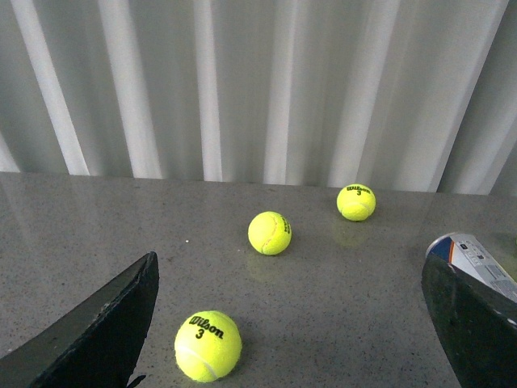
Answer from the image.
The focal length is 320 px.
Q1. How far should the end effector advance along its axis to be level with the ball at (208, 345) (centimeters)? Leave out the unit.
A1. 11.8

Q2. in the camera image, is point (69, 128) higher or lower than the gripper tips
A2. higher

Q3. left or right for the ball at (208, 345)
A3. left

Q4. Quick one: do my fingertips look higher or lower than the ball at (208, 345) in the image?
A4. higher

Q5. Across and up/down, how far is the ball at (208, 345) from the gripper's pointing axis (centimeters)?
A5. left 5.6 / down 20.5

